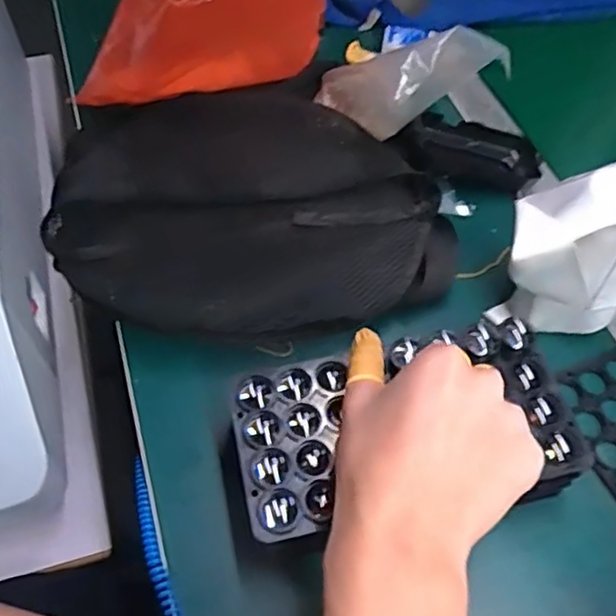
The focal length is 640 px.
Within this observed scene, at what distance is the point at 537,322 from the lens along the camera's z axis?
0.448 metres

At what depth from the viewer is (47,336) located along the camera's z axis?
630 mm

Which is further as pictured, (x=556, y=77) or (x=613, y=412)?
(x=556, y=77)

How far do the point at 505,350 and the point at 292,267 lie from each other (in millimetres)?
159

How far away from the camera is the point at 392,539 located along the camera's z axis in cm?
25.7

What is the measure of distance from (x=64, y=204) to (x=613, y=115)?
716 mm

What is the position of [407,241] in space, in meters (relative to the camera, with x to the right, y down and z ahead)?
(0.074, -0.050, 0.474)

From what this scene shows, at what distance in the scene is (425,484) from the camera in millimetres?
268

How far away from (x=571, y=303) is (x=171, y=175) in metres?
0.312

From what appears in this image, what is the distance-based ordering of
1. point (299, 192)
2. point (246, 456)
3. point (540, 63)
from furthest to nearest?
1. point (540, 63)
2. point (299, 192)
3. point (246, 456)

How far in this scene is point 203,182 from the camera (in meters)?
0.498

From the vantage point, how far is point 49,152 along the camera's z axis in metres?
1.002

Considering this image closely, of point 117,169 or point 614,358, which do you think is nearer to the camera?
point 614,358

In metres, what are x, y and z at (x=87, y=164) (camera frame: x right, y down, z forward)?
(-0.179, -0.117, 0.517)

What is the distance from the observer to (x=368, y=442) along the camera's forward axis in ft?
0.938

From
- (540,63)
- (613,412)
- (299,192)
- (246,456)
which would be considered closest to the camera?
(246,456)

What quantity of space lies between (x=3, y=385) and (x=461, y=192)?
0.406m

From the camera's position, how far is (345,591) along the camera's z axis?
0.816 ft

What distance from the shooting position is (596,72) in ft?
2.639

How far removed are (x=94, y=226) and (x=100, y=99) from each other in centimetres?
14.3

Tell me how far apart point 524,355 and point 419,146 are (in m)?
0.235

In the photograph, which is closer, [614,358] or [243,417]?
[243,417]

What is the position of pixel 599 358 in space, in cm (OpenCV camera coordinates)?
(20.9, 3.6, 45.5)
